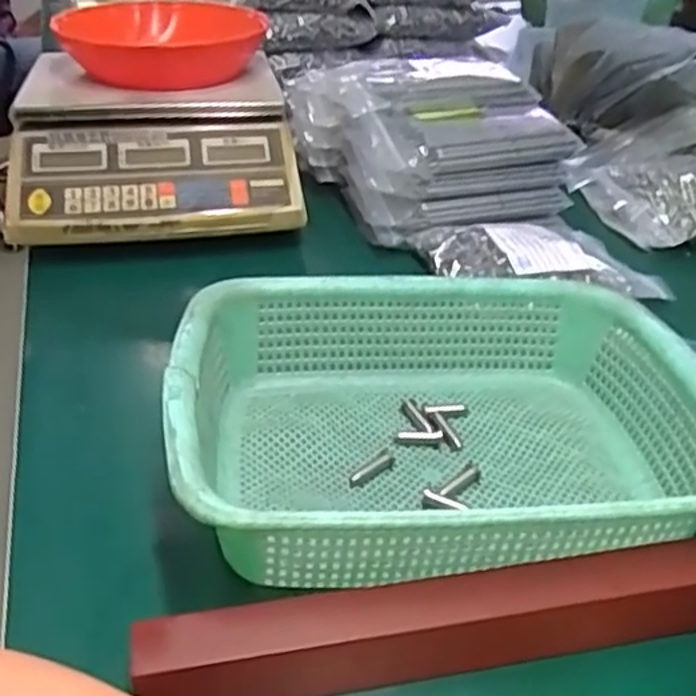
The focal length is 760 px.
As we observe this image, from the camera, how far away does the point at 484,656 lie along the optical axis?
1.153ft

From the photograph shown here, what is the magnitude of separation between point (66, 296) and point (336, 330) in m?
0.255

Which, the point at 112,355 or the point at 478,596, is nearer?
the point at 478,596

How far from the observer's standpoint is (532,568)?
1.185 feet

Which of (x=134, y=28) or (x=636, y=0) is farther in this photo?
(x=636, y=0)

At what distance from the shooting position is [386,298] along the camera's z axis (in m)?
0.504

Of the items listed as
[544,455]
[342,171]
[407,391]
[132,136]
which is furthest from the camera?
[342,171]

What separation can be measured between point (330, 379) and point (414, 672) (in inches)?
8.55

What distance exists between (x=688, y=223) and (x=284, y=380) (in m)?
0.428

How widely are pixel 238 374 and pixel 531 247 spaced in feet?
0.931

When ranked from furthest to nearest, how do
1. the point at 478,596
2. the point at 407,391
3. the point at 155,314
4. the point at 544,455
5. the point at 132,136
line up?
1. the point at 132,136
2. the point at 155,314
3. the point at 407,391
4. the point at 544,455
5. the point at 478,596

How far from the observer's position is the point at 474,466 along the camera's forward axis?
457mm

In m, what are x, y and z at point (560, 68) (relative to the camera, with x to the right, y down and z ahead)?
(0.270, -0.355, 0.964)

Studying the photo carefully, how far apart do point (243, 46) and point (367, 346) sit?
0.410 meters

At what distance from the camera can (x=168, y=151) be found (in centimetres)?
69.5

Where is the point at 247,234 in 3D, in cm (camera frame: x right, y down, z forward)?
(-9.1, -10.3, 69.0)

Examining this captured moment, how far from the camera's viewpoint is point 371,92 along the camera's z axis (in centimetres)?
71.9

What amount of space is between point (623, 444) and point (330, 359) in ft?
0.642

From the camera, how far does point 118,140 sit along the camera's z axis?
690mm

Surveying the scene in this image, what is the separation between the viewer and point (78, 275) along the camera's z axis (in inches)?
25.72

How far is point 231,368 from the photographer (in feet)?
1.615

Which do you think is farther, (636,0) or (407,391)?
(636,0)

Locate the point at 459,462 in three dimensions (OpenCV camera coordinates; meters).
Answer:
(0.069, 0.070, 0.473)
